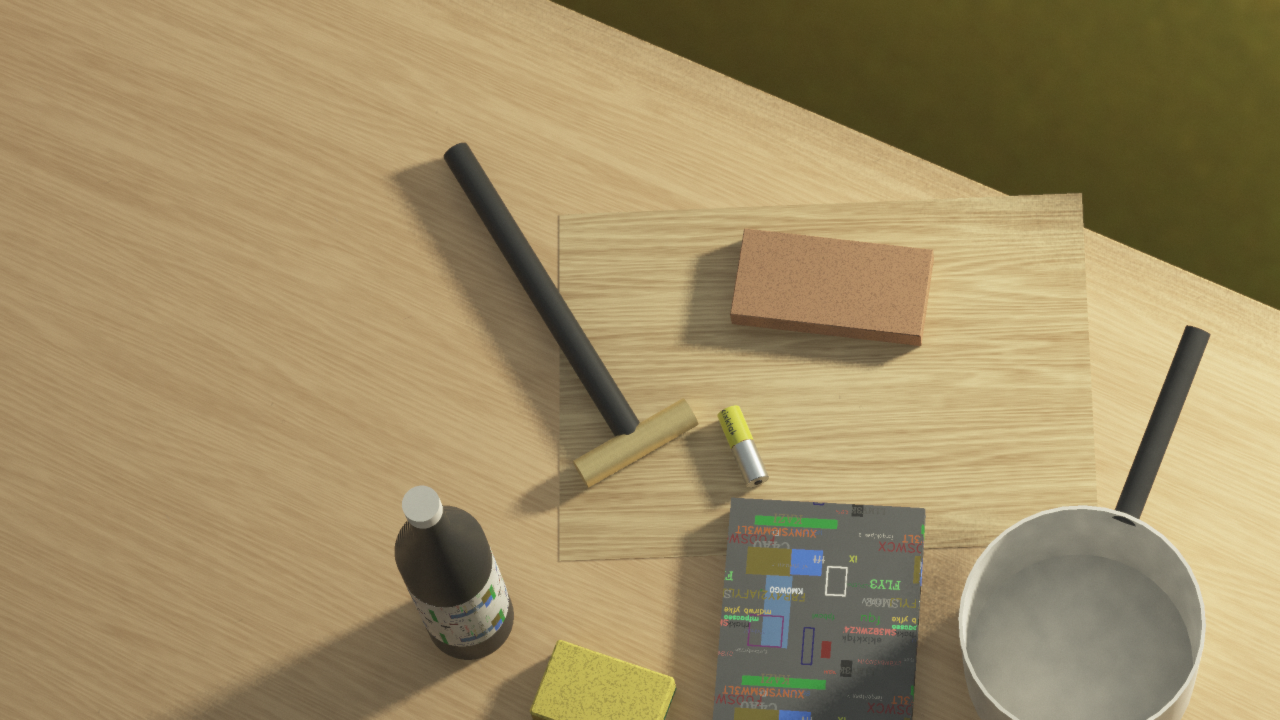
Quick check: width of the box at pixel <832, 287>? -> Around 0.3ft.
How far apart, point to point, are the box at pixel <832, 287> and the bottle at pixel <452, 577>? -> Around 1.5ft.
What's the end-to-end length of the box at pixel <832, 287>? -> Around 0.5ft.
distance from camera to the hammer? -> Around 11.3ft.
